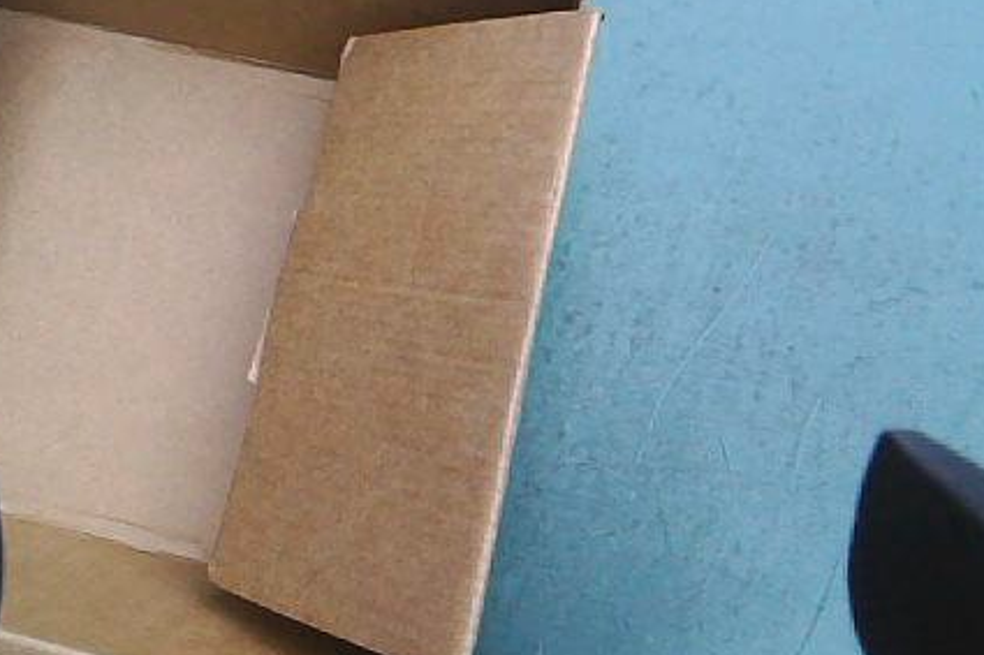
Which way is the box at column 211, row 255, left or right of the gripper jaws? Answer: Left.
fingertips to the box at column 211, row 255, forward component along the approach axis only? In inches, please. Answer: 11.1in.
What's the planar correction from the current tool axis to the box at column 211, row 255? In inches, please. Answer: Left: 2.9in; down: 3.5in.
